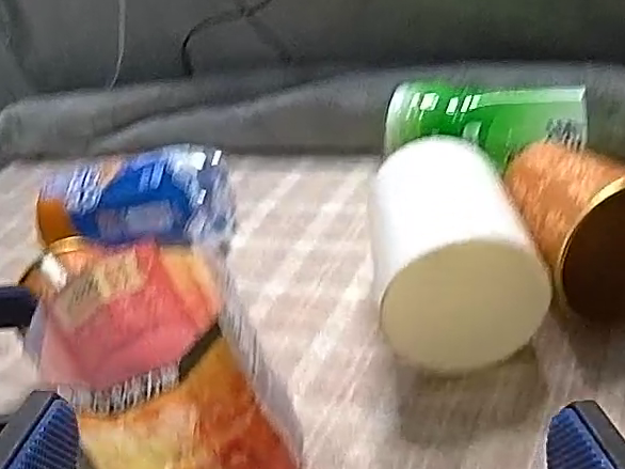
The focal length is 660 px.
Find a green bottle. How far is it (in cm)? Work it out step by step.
Position in the image: (501, 122)
Opposite edges: (385, 125), (582, 130)
Apparent size = √((582 - 385)² + (130 - 125)²) = 197 px
Actual size ≈ 11.3 cm
Depth = focal length × actual size / apparent size = 660 × 11.3 / 197 = 37.9 cm
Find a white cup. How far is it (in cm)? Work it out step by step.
Position in the image: (460, 271)
Opposite edges: (375, 292), (520, 219)
Apparent size = √((520 - 375)² + (292 - 219)²) = 162 px
Actual size ≈ 6.7 cm
Depth = focal length × actual size / apparent size = 660 × 6.7 / 162 = 27.3 cm
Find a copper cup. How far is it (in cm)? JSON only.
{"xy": [578, 190], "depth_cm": 26.8}
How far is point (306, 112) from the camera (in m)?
0.479
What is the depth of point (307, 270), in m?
0.382
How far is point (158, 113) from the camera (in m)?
0.564
